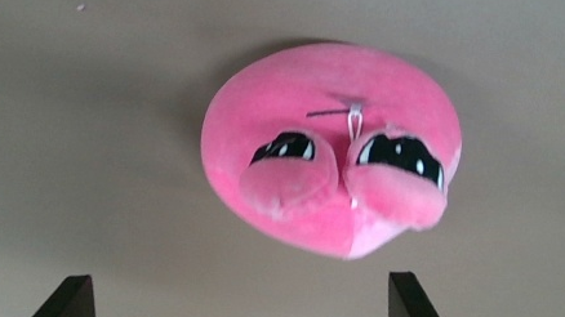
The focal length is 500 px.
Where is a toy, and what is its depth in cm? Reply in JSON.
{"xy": [330, 141], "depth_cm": 29.2}
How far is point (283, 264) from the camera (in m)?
0.480
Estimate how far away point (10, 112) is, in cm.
45.4
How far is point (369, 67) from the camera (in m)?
0.339
